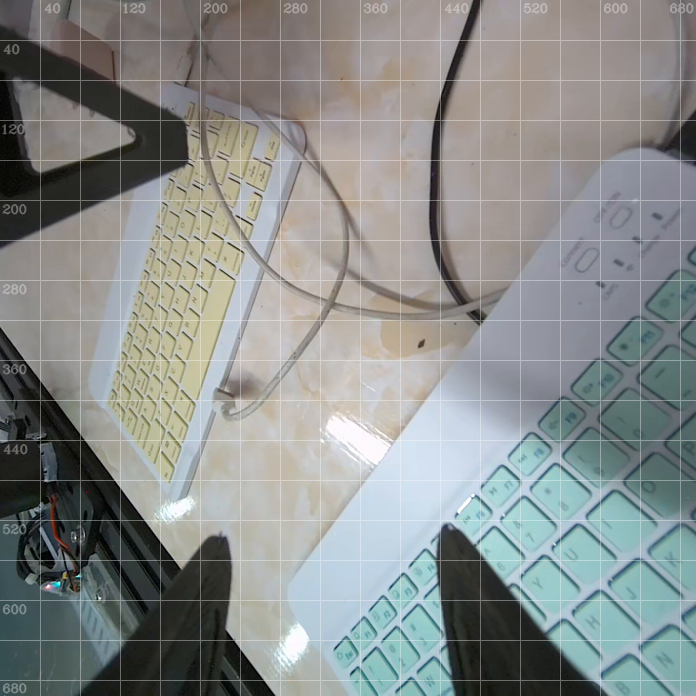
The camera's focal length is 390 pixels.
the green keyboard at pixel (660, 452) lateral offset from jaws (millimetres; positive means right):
+107
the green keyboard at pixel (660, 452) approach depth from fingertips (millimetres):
36
